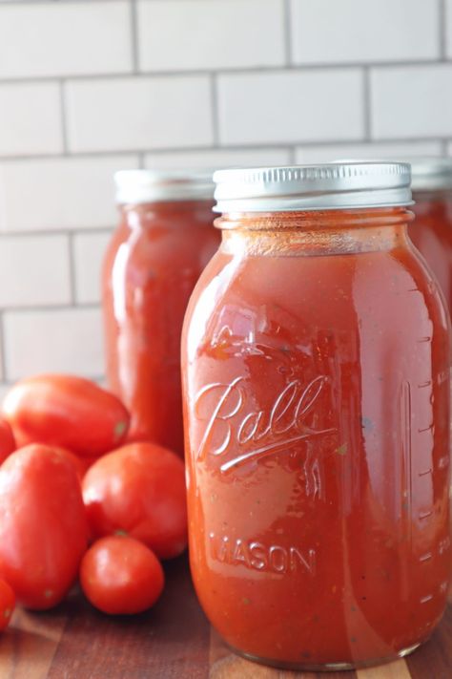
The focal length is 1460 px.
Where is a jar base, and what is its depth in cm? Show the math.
Position in the image: (325, 665)
Endpoints: (236, 653), (419, 646)
Size in pixels = sqrt((419 - 236)^2 + (653 - 646)^2) = 183 px
True size ≈ 8.2 cm
Distance from the camera = focal length * true size / size in pixels = 1460 * 8.2 / 183 = 65.4 cm
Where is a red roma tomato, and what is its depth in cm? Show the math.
Position in the image: (139, 497)
Endpoints: (100, 458), (186, 542)
Size in pixels = sqrt((186 - 100)^2 + (542 - 458)^2) = 120 px
True size ≈ 6.2 cm
Distance from the camera = focal length * true size / size in pixels = 1460 * 6.2 / 120 = 75.4 cm
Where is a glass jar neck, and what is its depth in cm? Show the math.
Position in the image: (314, 232)
Endpoints: (222, 234), (405, 228)
Size in pixels = sqrt((405 - 222)^2 + (234 - 228)^2) = 183 px
True size ≈ 8.0 cm
Distance from the camera = focal length * true size / size in pixels = 1460 * 8.0 / 183 = 63.8 cm
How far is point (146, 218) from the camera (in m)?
0.84
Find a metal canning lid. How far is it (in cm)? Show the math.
Position in the image: (313, 187)
Endpoints: (215, 191), (408, 183)
Size in pixels = sqrt((408 - 215)^2 + (191 - 183)^2) = 193 px
True size ≈ 8.3 cm
Distance from the camera = focal length * true size / size in pixels = 1460 * 8.3 / 193 = 62.8 cm
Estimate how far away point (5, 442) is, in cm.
77.2
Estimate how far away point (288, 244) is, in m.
0.64
